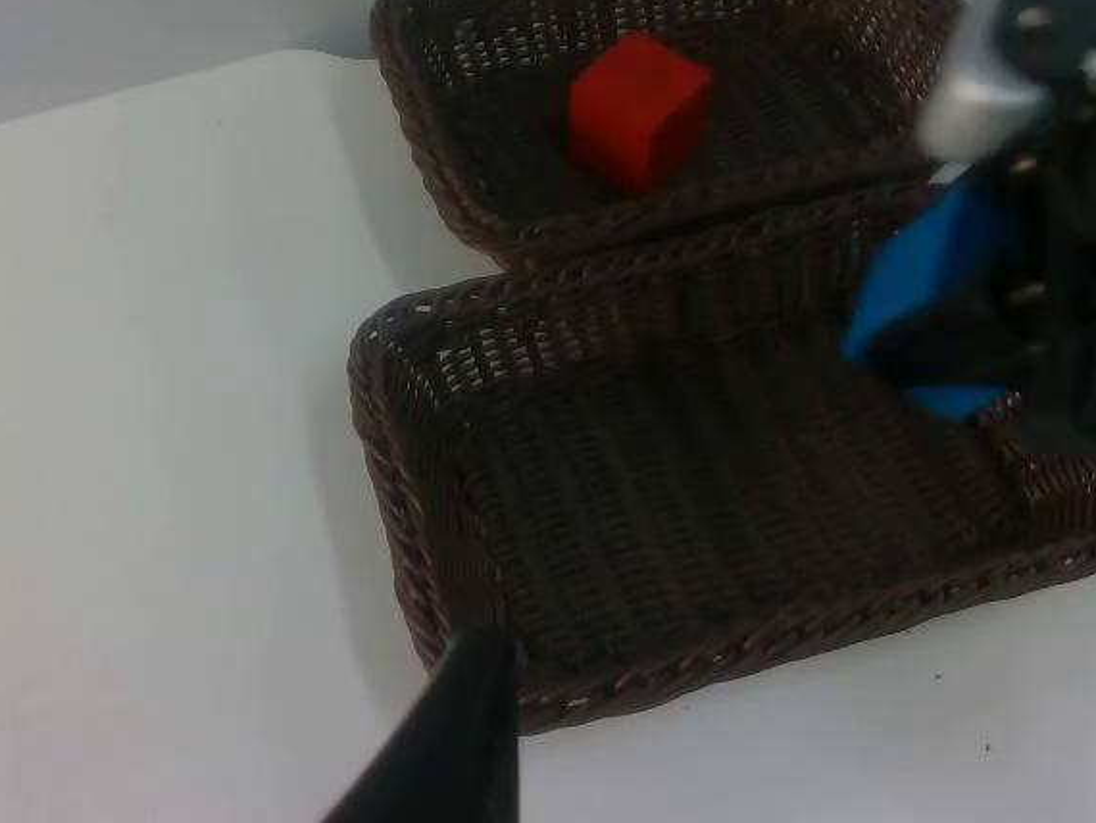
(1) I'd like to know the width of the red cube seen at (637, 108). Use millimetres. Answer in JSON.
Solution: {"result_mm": 71}
